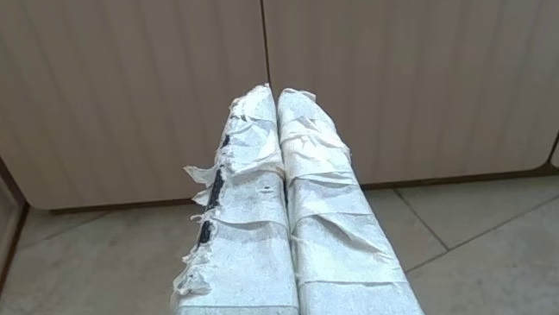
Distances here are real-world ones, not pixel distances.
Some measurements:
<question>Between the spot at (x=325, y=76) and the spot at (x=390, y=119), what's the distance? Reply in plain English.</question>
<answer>Just about 12.7 centimeters.</answer>
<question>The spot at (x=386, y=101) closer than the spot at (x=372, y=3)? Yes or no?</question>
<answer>no</answer>
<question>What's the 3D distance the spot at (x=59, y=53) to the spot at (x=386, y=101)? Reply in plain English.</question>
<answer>I'd say 43.6 centimeters.</answer>
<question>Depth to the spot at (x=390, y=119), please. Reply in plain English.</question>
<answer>80.6 centimeters, roughly.</answer>
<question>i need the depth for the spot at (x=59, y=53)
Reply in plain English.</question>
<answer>67.3 centimeters from the camera.</answer>
